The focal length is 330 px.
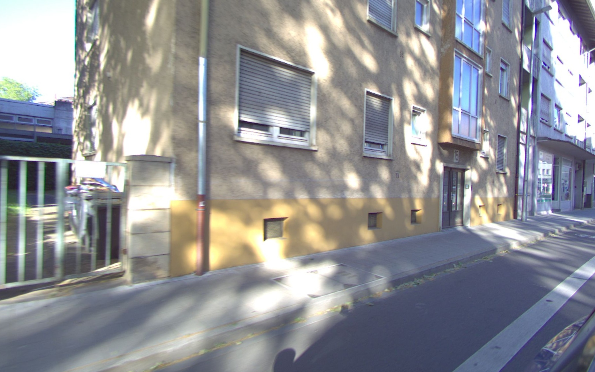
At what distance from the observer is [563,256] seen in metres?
7.51

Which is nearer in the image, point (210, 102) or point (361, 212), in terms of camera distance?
point (210, 102)

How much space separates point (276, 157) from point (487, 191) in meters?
10.1

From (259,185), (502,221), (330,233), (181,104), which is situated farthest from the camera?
(502,221)

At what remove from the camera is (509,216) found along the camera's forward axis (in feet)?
46.7

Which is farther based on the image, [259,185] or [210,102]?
[259,185]

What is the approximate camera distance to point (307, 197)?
20.8 ft

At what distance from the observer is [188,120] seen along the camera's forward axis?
4724mm

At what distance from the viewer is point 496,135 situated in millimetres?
12949

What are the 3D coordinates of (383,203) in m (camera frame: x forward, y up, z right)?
(8.05, -0.40, 2.10)

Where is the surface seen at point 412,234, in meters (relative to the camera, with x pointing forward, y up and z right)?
(8.99, -1.26, 3.10)

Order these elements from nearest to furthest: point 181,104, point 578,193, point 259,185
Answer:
1. point 181,104
2. point 259,185
3. point 578,193

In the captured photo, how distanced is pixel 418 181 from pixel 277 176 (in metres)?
4.94

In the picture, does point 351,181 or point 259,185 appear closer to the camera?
point 259,185

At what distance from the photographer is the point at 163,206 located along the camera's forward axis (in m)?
4.51

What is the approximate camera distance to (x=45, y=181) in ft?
12.1

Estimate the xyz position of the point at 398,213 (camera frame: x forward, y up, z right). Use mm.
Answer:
(8462, -670, 2556)

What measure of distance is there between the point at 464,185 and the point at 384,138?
198 inches

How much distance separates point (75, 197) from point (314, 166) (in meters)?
3.97

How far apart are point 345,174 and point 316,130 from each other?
1.19 meters

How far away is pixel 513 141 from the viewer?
14361mm

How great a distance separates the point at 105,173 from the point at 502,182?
14.3 metres

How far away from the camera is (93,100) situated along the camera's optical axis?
9241 millimetres
